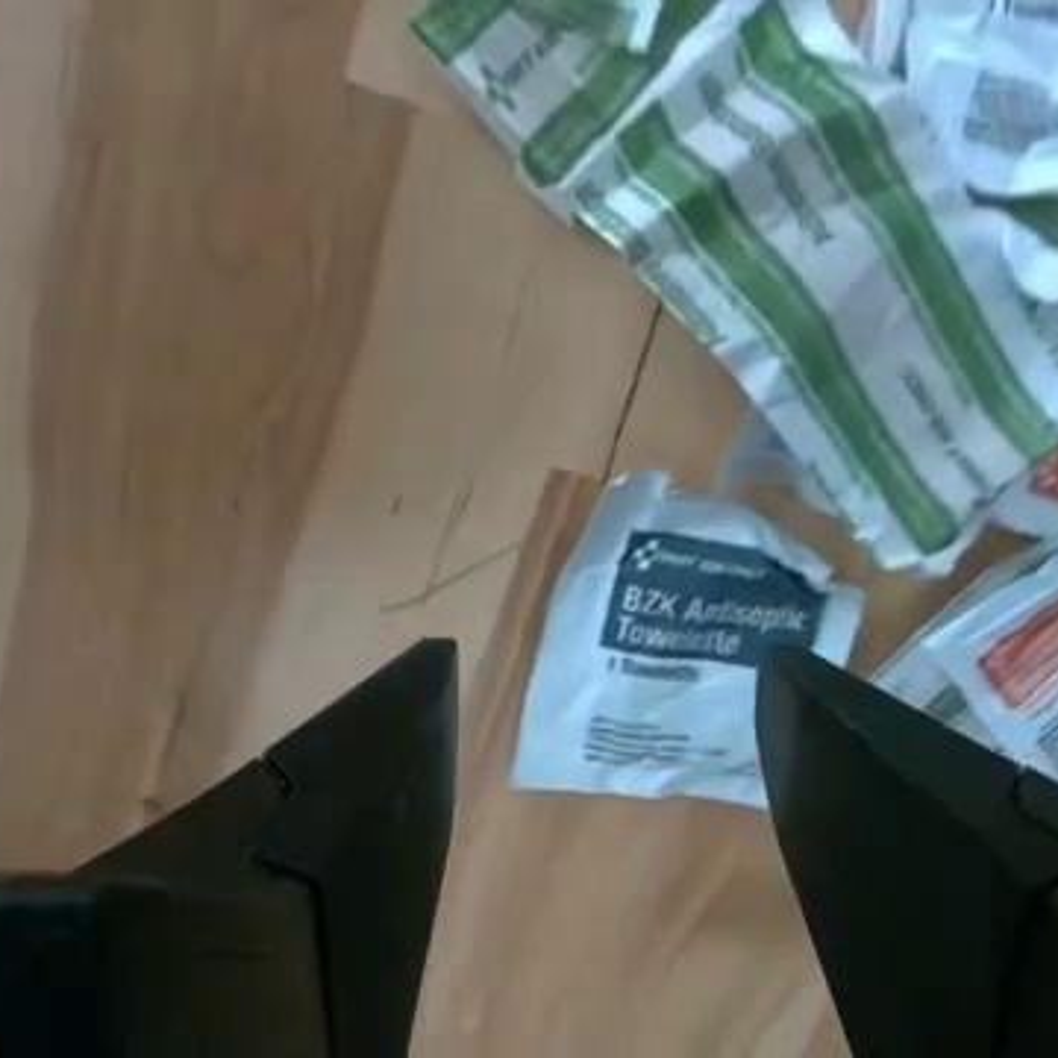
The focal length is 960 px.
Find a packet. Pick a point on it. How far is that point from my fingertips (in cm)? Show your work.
Where the fingertips would meet: at (614, 703), depth ~ 11.0 cm
Packet: at (692, 589), depth ~ 14.7 cm
Forward = object depth - fingertip depth = 14.7 - 11.0 = 3.7 cm
Right of the fingertips ~ 1.5 cm
Down from the fingertips ~ -1.1 cm
Total distance = sqrt(forward**2 + right**2 + down**2) = sqrt(3.7**2 + 1.5**2 + (-1.1)**2) = 4.1 cm
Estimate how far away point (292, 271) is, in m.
0.127
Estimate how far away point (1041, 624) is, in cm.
15.6
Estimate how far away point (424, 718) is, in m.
0.085
